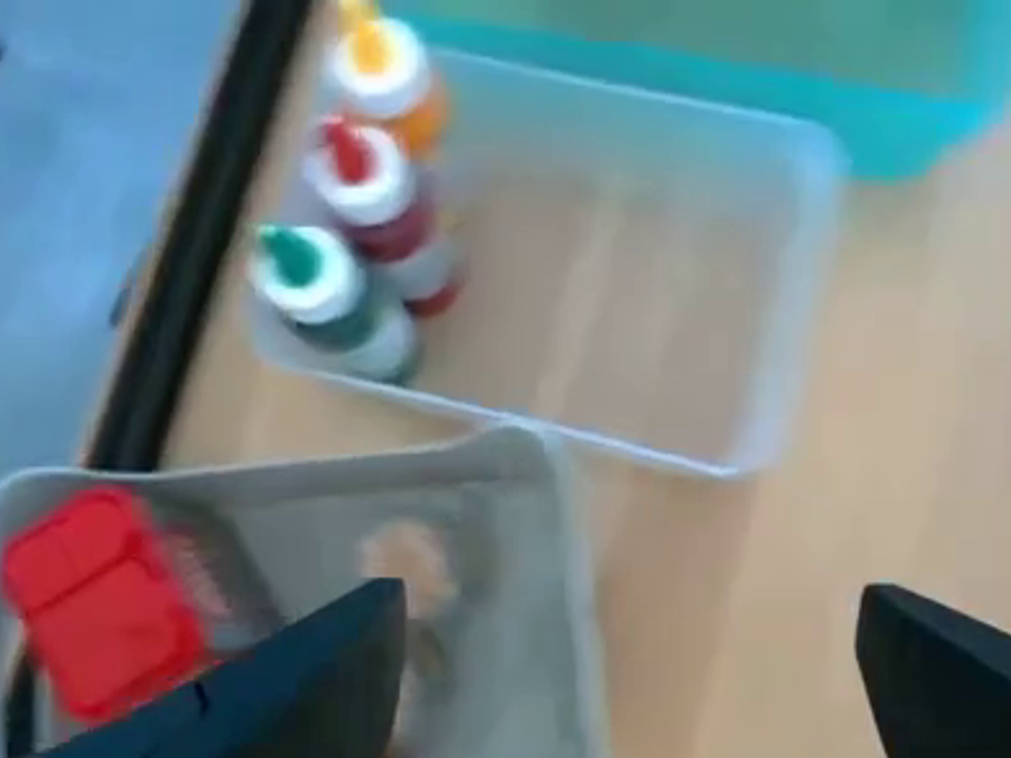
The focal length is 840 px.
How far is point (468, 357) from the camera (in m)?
0.345
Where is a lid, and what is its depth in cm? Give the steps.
Pixel: (88, 581)
Endpoints: (29, 637), (168, 568)
Size in pixels = sqrt((168 - 29)^2 + (637 - 568)^2) = 155 px
Physical size ≈ 4.7 cm
Depth = focal length * physical size / size in pixels = 840 * 4.7 / 155 = 25.5 cm
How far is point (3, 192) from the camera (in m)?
1.290
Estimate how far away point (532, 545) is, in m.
0.329
